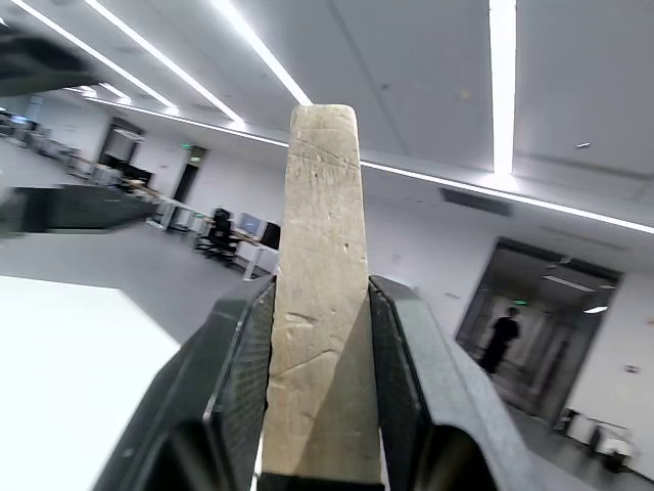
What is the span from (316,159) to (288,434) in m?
0.09

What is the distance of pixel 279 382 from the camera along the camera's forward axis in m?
0.08

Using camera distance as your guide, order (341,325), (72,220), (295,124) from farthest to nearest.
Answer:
(72,220)
(295,124)
(341,325)

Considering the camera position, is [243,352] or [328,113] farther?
[328,113]

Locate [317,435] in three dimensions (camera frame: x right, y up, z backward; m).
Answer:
(-0.002, -0.042, -0.075)

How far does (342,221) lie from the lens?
0.10 metres

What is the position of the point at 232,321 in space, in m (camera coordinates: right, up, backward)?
(-0.021, -0.013, -0.070)

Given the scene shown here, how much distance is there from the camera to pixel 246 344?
6.7 cm

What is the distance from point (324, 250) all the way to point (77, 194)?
0.17 m

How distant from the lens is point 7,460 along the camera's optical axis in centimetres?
27.9

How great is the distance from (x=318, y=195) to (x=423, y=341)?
0.198 ft

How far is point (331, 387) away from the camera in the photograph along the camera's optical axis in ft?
0.26

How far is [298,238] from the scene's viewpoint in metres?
0.10

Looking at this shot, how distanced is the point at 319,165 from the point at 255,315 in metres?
0.06

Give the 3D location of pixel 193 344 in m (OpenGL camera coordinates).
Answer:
(-0.028, -0.017, -0.065)

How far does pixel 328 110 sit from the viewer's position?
0.412ft

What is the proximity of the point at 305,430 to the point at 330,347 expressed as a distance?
0.067ft

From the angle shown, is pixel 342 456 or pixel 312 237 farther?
pixel 312 237

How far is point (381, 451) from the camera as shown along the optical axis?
7.3 centimetres

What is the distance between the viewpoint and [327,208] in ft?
0.34

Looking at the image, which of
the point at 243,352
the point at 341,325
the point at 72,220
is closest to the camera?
the point at 243,352
